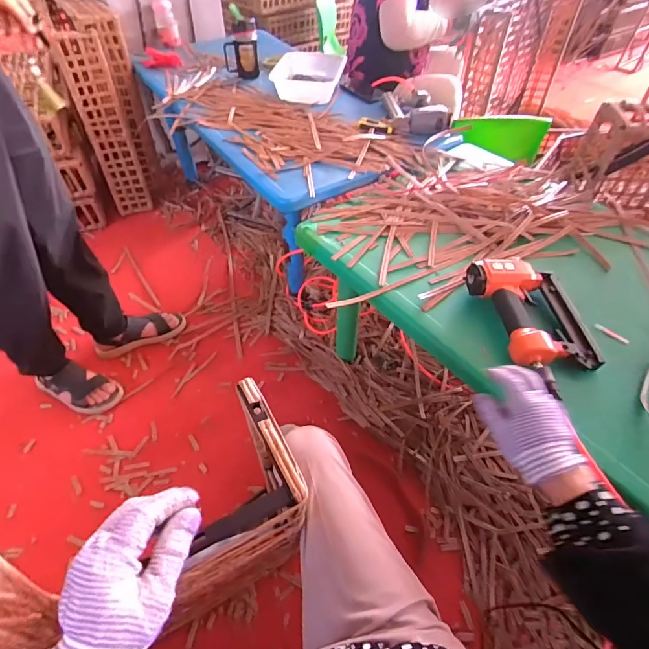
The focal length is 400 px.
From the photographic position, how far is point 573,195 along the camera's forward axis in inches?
35.01

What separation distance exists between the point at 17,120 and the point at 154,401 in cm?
70.1

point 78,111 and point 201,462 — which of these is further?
point 78,111

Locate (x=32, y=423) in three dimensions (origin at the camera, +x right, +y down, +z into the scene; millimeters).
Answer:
(-775, 264, 1056)

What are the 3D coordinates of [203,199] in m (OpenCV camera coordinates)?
(-0.523, -0.543, 1.721)

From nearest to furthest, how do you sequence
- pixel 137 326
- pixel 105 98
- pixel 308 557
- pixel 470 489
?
pixel 308 557 < pixel 470 489 < pixel 137 326 < pixel 105 98

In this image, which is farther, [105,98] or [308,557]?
[105,98]

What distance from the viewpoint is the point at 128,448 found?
3.336ft

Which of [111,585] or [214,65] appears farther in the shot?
[214,65]

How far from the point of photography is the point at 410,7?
1.301m

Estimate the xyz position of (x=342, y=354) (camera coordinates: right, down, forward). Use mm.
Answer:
(54, 89, 1168)

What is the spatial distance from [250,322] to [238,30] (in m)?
0.947

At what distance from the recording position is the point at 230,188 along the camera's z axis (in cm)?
175.8

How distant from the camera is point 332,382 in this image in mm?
1132

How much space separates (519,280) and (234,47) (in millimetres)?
1222

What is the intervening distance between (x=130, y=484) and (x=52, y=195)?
2.238 ft

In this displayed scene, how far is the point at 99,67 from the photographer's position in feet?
4.213

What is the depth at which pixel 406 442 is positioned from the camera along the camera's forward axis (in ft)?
3.319

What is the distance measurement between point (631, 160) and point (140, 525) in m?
1.068

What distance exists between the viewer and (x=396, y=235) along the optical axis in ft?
2.702

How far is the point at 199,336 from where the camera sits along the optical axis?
1.256m

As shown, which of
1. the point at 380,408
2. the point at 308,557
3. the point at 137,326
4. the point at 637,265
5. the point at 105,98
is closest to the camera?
the point at 308,557

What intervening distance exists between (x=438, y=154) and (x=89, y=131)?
121.2 cm
